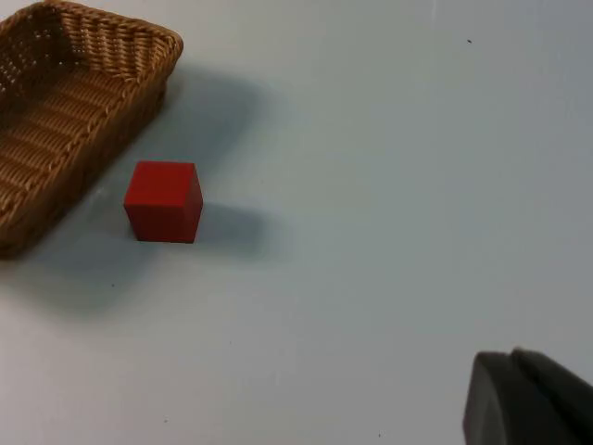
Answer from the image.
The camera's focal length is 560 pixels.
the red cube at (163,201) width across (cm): 7
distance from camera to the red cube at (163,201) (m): 0.45
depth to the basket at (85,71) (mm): 629
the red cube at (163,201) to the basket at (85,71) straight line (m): 0.27
